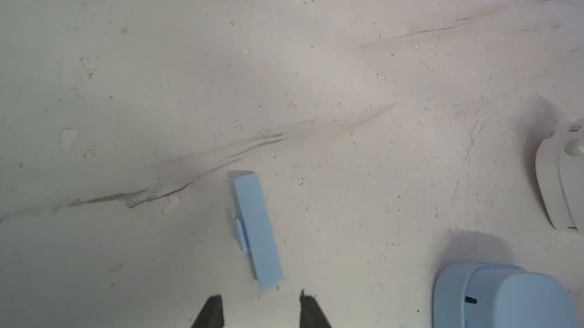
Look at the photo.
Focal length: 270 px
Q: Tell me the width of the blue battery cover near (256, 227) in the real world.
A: Somewhere near 0.7 inches.
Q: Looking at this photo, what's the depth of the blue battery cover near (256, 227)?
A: It's 5.9 inches away.
